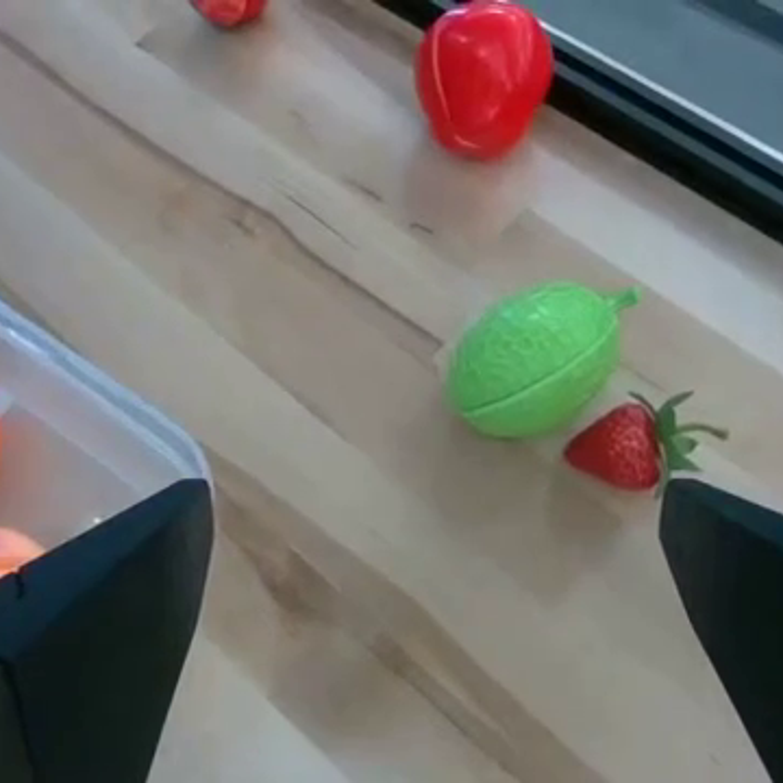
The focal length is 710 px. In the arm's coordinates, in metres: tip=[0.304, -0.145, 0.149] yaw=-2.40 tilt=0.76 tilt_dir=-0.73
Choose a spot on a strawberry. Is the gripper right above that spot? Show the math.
Strawberry: at (638, 444)
Going straight down, the gripper lands at: (460, 611)
Gap right in the image ≈ 0.063 m
Gap up in the image ≈ 0.053 m
Image right, in the arm's axes = (cos(yaw), sin(yaw)) = (cos(-2.40), sin(-2.40)) = (-0.737, -0.675)
Image up, in the arm's axes = (-sin(yaw), cos(yaw)) = (0.675, -0.737)
Move = gap right * image right + gap up * image up = 0.063 * (-0.737, -0.675) + 0.053 * (0.675, -0.737) = (-0.011, -0.082) m
New position = tip + move = (0.304, -0.145) + (-0.011, -0.082) = (0.293, -0.227) m
Length of the move = sqrt((-0.011)^2 + (-0.082)^2) = 0.083 m
Lined up (within 0.02 m)? 0.083 >= 0.02, so no
